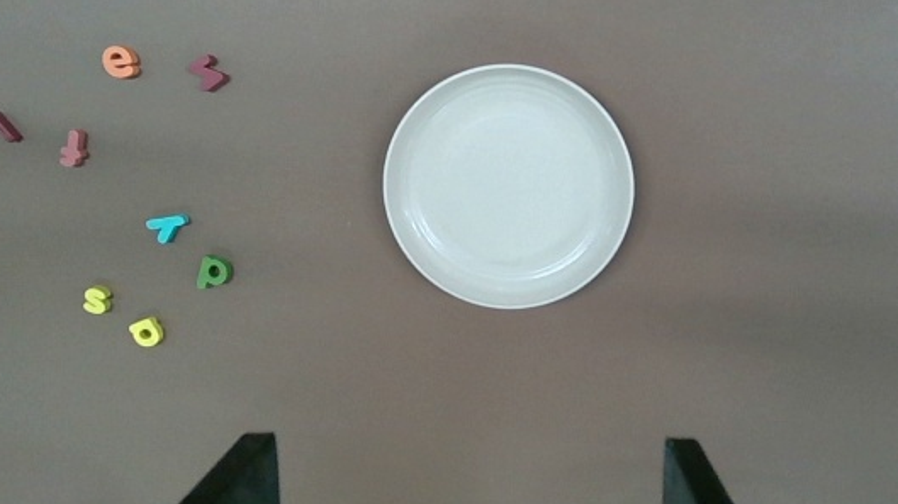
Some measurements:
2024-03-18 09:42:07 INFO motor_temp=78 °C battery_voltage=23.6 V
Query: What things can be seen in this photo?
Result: A round plate, several colourful letters and two dark gripper fingers are on or above a brown-grey surface.
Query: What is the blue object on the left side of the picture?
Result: A letter T
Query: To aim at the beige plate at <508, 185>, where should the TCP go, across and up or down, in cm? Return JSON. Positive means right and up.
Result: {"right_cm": 0.5, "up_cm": 3.8}
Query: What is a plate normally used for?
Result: Serving or holding food
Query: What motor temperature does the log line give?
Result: The log line gives a motor temperature of 78 °C.
